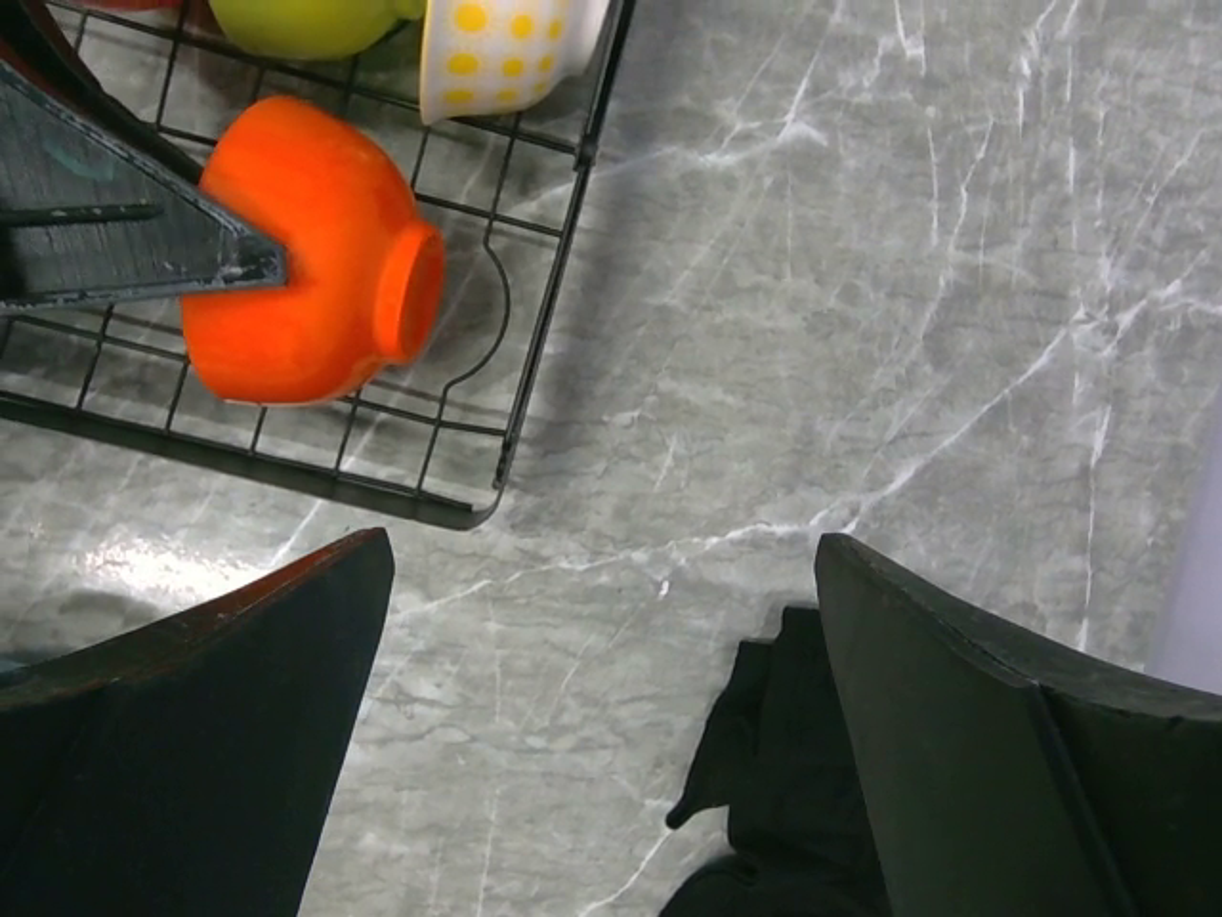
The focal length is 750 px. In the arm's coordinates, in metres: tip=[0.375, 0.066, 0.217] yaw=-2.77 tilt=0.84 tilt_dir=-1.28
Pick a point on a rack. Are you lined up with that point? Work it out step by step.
Rack: pixel (417, 447)
Going straight down, the gripper lands at: (579, 478)
Error right in the image ≈ -0.075 m
Error up in the image ≈ 0.014 m
Image right, in the arm's axes = (cos(yaw), sin(yaw)) = (cos(-2.77), sin(-2.77)) = (-0.932, -0.363)
Image up, in the arm's axes = (-sin(yaw), cos(yaw)) = (0.363, -0.932)
Move = error right × image right + error up × image up = -0.075 × (-0.932, -0.363) + 0.014 × (0.363, -0.932) = (0.075, 0.014) m
Goal = tip + move = (0.375, 0.066) + (0.075, 0.014) = (0.450, 0.080) m
Distance to move = √(0.075² + 0.014²) = 0.076 m
Lined up (within 0.02 m)? 0.076 ≥ 0.02, so no
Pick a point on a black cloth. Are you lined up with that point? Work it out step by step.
Black cloth: pixel (774, 755)
Going straight down, the gripper lands at: (579, 478)
Error right in the image ≈ 0.087 m
Error up in the image ≈ -0.124 m
Image right, in the arm's axes = (cos(yaw), sin(yaw)) = (cos(-2.77), sin(-2.77)) = (-0.932, -0.363)
Image up, in the arm's axes = (-sin(yaw), cos(yaw)) = (0.363, -0.932)
Move = error right × image right + error up × image up = 0.087 × (-0.932, -0.363) + (-0.124) × (0.363, -0.932) = (-0.126, 0.084) m
Goal = tip + move = (0.375, 0.066) + (-0.126, 0.084) = (0.249, 0.150) m
Distance to move = √((-0.126)² + 0.084²) = 0.151 m
Lined up (within 0.02 m)? 0.151 ≥ 0.02, so no
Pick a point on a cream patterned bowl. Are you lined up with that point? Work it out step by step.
Cream patterned bowl: pixel (493, 56)
Going straight down, the gripper lands at: (579, 478)
Error right in the image ≈ -0.029 m
Error up in the image ≈ 0.148 m
Image right, in the arm's axes = (cos(yaw), sin(yaw)) = (cos(-2.77), sin(-2.77)) = (-0.932, -0.363)
Image up, in the arm's axes = (-sin(yaw), cos(yaw)) = (0.363, -0.932)
Move = error right × image right + error up × image up = -0.029 × (-0.932, -0.363) + 0.148 × (0.363, -0.932) = (0.081, -0.127) m
Goal = tip + move = (0.375, 0.066) + (0.081, -0.127) = (0.456, -0.061) m
Distance to move = √(0.081² + (-0.127)²) = 0.151 m
Lined up (within 0.02 m)? 0.151 ≥ 0.02, so no
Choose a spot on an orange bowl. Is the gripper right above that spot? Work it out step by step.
Orange bowl: pixel (298, 172)
Going straight down, the gripper lands at: (579, 478)
Error right in the image ≈ -0.089 m
Error up in the image ≈ 0.103 m
Image right, in the arm's axes = (cos(yaw), sin(yaw)) = (cos(-2.77), sin(-2.77)) = (-0.932, -0.363)
Image up, in the arm's axes = (-sin(yaw), cos(yaw)) = (0.363, -0.932)
Move = error right × image right + error up × image up = -0.089 × (-0.932, -0.363) + 0.103 × (0.363, -0.932) = (0.120, -0.064) m
Goal = tip + move = (0.375, 0.066) + (0.120, -0.064) = (0.495, 0.002) m
Distance to move = √(0.120² + (-0.064)²) = 0.136 m
Lined up (within 0.02 m)? 0.136 ≥ 0.02, so no
